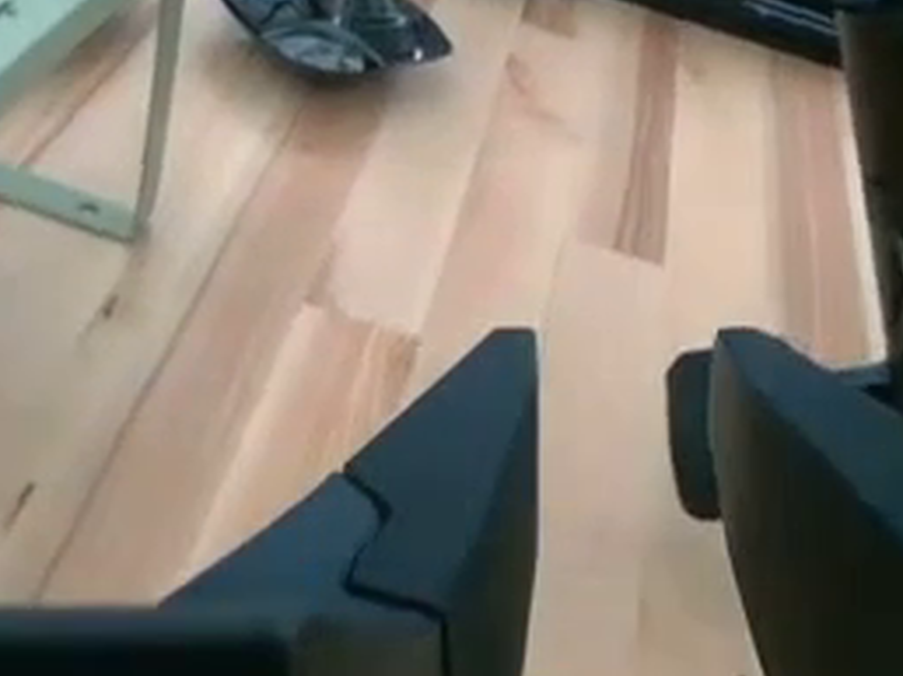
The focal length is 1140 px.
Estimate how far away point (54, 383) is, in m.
0.350
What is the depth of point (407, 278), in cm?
42.9
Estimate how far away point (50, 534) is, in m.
0.312
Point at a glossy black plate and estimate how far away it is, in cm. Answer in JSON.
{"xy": [330, 19], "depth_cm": 51.3}
